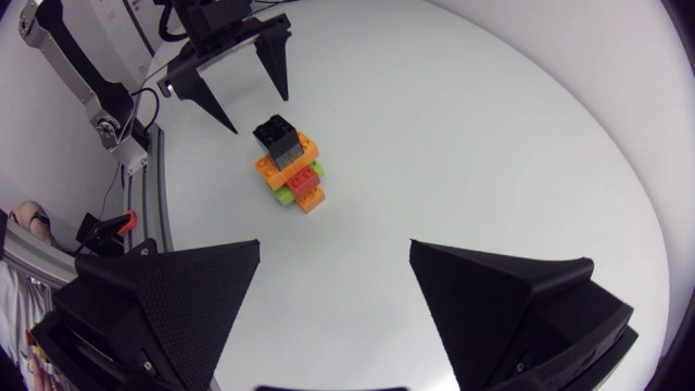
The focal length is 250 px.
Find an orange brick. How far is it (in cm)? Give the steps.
Pixel: (307, 202)
Endpoints: (300, 206), (322, 192)
Span in the image = √((322 - 300)² + (206 - 192)²) = 26 px
Physical span ≈ 3.0 cm
Distance = focal length · physical span / span in the image = 250 · 3.0 / 26 = 28.8 cm
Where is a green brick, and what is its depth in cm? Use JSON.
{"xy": [315, 164], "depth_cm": 28.6}
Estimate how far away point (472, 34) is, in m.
0.51
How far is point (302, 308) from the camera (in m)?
0.24
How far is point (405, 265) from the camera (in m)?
0.26
